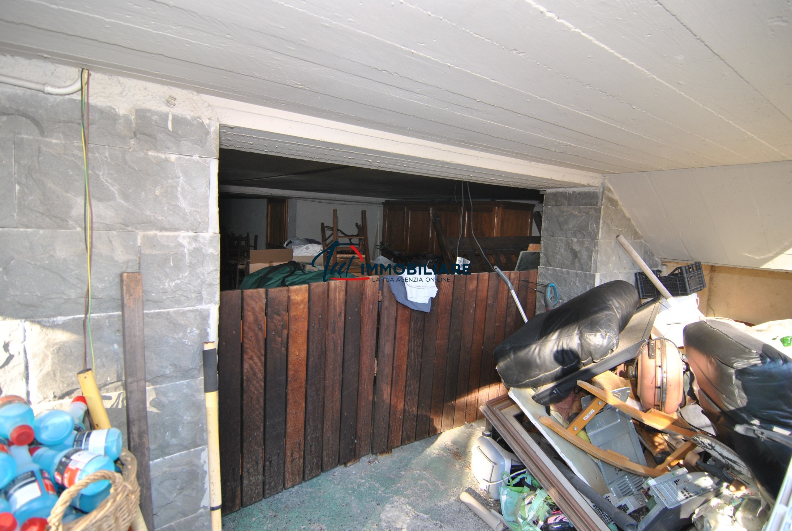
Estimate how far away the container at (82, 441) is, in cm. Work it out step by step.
Endpoints: (51, 446), (117, 458)
Real size ≈ 19.3 cm
Size in pixels = √((117 - 51)² + (458 - 446)²) = 67 px
Focal length ≈ 400 px
Distance = focal length × real size / size in pixels = 400 × 19.3 / 67 = 115.2 cm
